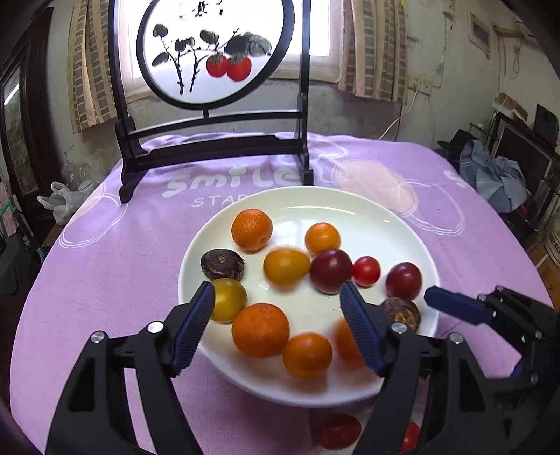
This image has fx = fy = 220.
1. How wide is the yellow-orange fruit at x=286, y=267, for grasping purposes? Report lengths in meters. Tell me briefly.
The yellow-orange fruit at x=286, y=267 has a width of 0.041 meters.
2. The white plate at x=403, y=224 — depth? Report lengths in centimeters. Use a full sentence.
Seen from the camera, the white plate at x=403, y=224 lies at a depth of 22.8 centimeters.
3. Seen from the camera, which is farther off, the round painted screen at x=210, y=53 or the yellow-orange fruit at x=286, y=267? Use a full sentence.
Of the round painted screen at x=210, y=53 and the yellow-orange fruit at x=286, y=267, the one farther from the camera is the round painted screen.
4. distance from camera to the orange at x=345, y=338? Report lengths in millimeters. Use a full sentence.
The distance from the camera to the orange at x=345, y=338 is 139 millimeters.
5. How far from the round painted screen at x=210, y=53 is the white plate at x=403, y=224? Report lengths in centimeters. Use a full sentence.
In the real scene, the white plate at x=403, y=224 and the round painted screen at x=210, y=53 are separated by 37.4 centimeters, point to point.
